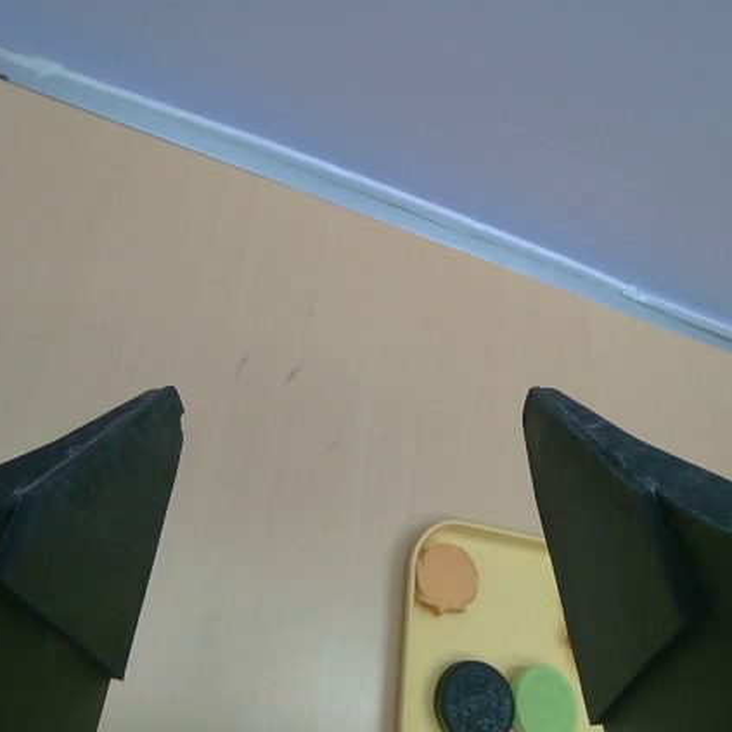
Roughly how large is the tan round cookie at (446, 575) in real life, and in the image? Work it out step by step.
Physical size ~ 4.0 cm
Edges: (446, 544), (446, 611)
Size in the image = 611 - 544 = 67 px
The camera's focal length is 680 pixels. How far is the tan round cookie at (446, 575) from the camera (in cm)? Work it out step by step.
Depth = focal length * physical size / size in the image = 680 * 4.0 / 67 = 40.6 cm
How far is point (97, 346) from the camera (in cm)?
41.0
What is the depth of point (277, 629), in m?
0.38
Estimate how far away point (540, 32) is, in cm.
44.5
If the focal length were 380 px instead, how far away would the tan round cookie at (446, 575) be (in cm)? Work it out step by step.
Depth = focal length * physical size / size in the image = 380 * 4.0 / 67 = 22.7 cm
